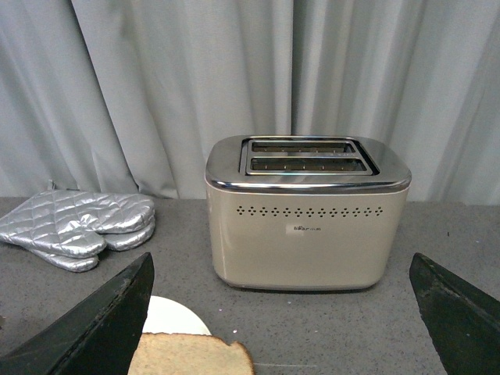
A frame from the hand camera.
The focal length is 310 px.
(1) After going 2.9 in forward, am I still short of the plate near (169,316)?
Solution: yes
(2) After going 2 in forward, am I still short of the bread near (162,353)?
Solution: yes
(3) After going 5 in forward, am I still short of the toaster near (305,208)?
Solution: yes
(4) Alignment to the plate near (169,316), two components please: lateral and vertical.
Solution: 4.4 in left; 10.4 in down
(5) Should the TCP slide left or right to align with the bread near (162,353)?
Solution: left
(6) gripper to the toaster near (305,208): go left or go right?
Solution: right
